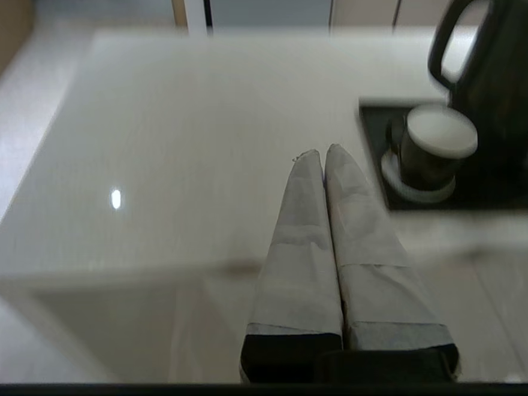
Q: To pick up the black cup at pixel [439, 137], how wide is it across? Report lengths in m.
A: 0.104
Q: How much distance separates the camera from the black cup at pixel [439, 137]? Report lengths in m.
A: 0.494
